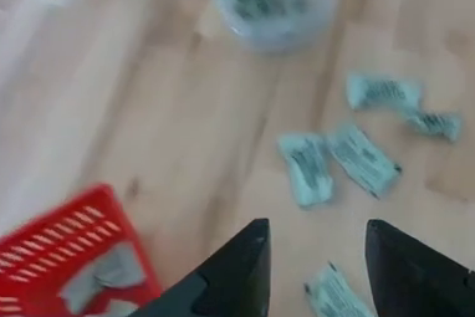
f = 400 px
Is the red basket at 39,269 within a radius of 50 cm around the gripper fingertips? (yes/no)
yes
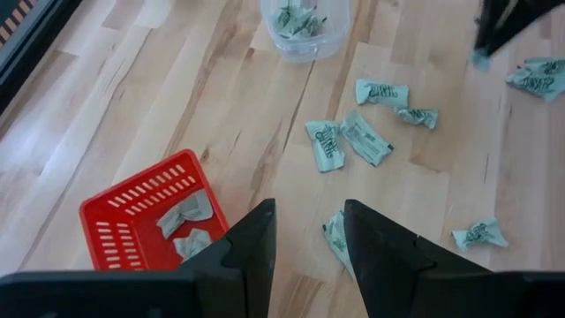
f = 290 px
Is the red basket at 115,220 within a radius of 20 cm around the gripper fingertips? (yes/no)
no
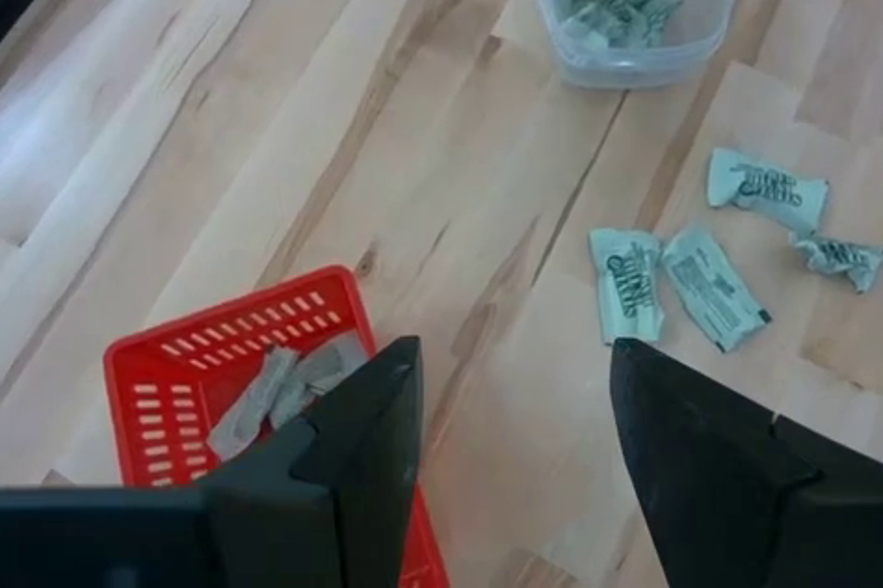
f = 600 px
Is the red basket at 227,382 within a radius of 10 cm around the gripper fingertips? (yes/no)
no
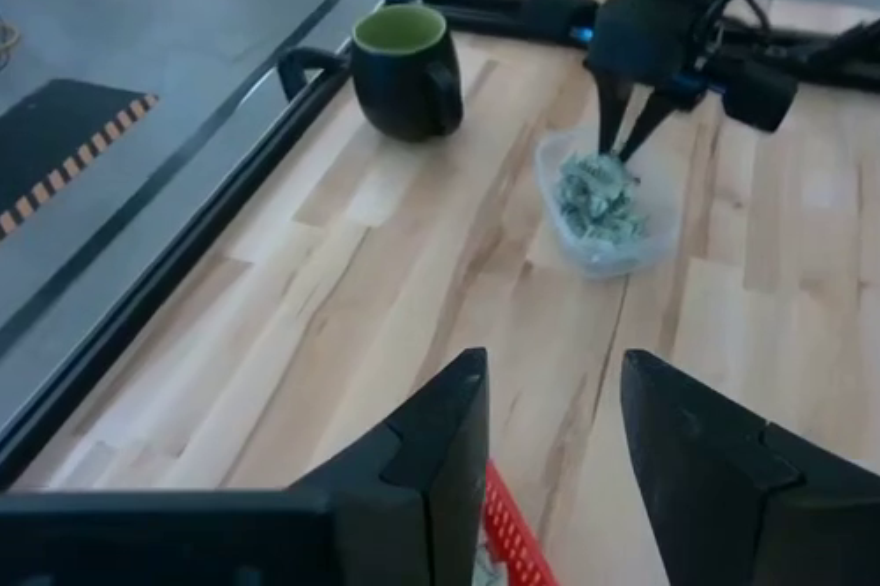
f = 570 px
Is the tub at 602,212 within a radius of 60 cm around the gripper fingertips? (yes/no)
yes
